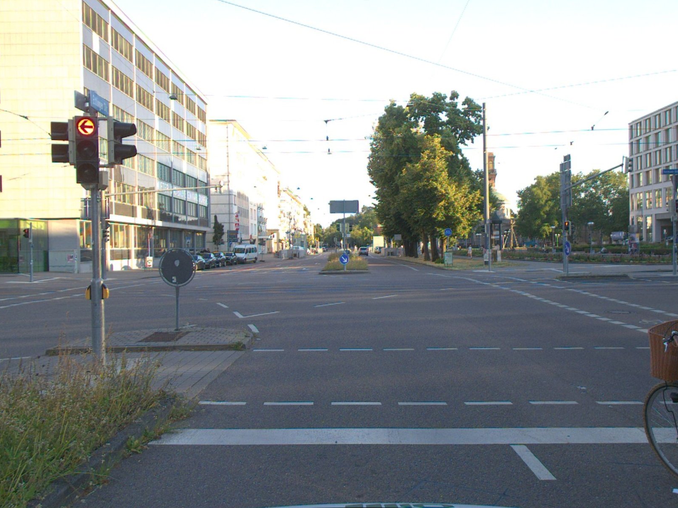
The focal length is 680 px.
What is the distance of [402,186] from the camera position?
67.7m

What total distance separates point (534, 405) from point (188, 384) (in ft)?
12.8

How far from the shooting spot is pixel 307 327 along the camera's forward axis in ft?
45.6

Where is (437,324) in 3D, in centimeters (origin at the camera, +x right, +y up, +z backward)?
(206, -142, -1425)

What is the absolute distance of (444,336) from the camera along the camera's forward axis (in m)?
12.5

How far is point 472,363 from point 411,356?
1.01 meters

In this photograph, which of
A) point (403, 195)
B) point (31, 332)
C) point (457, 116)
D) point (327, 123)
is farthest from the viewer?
point (457, 116)

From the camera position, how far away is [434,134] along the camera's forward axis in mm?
60852

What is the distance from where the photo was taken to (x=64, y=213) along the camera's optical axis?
5427 cm

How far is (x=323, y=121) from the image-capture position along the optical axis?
2238 centimetres

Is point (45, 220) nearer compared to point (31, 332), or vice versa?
point (31, 332)

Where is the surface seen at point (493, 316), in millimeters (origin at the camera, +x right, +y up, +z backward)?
(3571, -1391, -15749)

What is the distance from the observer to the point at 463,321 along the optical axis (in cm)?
1494

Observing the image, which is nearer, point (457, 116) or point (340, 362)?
point (340, 362)

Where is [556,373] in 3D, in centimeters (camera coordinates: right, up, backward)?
(283, -148, -880)

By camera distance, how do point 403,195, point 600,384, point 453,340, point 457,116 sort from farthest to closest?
point 457,116 → point 403,195 → point 453,340 → point 600,384

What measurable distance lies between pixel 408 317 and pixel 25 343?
310 inches

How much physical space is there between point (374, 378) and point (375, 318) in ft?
23.3

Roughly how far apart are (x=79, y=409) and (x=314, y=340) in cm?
719

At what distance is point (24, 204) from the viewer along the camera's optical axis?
5442cm

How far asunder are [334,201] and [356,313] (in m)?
31.2

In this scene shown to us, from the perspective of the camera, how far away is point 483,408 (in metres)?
6.80
